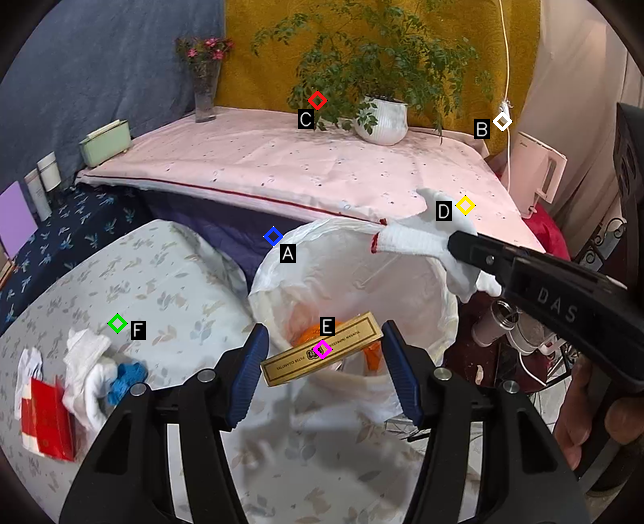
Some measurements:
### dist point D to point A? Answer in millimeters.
They're about 476 mm apart.

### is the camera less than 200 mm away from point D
No.

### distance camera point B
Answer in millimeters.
I'd say 452 mm.

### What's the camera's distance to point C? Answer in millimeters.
About 551 mm.

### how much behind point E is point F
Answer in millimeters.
The gap is 122 mm.

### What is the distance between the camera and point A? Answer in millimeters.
The depth is 646 mm.

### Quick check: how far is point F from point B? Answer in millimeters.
Roughly 896 mm.

